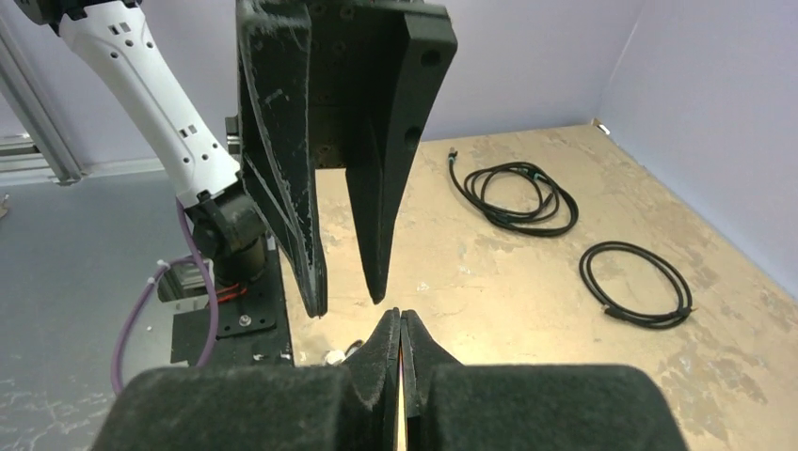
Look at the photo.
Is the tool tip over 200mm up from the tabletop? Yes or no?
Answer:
yes
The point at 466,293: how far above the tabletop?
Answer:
0mm
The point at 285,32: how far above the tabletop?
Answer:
395mm
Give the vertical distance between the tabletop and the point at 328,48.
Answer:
382mm
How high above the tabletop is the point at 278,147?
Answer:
355mm
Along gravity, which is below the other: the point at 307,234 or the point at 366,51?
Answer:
the point at 307,234
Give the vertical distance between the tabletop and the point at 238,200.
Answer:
140mm
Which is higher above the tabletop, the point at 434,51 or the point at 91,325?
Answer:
the point at 434,51
